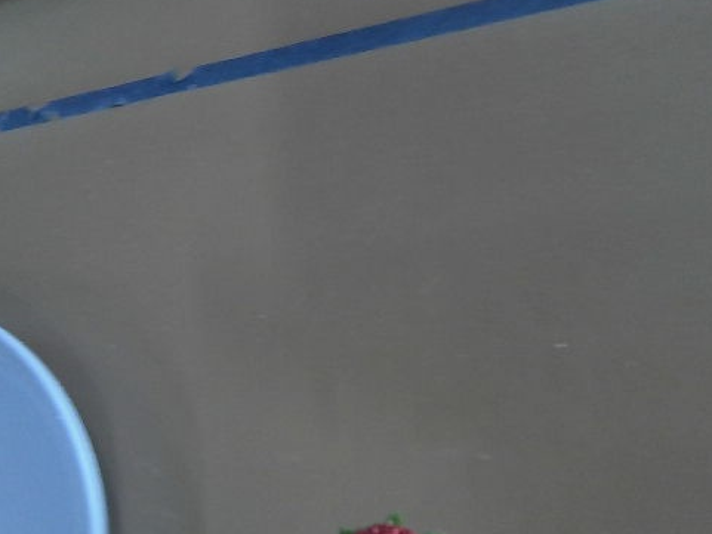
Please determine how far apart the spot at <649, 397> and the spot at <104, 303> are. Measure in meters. 0.221
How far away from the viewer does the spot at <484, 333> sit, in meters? 0.249
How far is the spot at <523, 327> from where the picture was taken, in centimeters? 24.5
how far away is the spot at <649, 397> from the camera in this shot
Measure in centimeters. 23.1
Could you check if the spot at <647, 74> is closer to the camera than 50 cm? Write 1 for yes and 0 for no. 1
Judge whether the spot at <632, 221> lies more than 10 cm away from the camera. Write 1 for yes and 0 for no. 1
